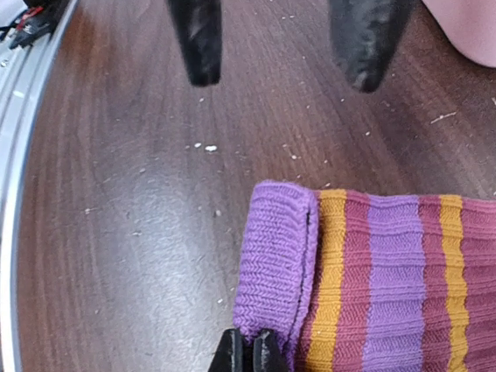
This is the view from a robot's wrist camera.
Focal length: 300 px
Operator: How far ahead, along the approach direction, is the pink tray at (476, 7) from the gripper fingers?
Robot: 6.6 cm
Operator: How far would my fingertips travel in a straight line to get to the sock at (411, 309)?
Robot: 5.8 cm
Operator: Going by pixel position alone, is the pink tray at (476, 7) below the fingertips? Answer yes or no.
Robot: no
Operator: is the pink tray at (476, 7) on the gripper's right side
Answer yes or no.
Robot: yes
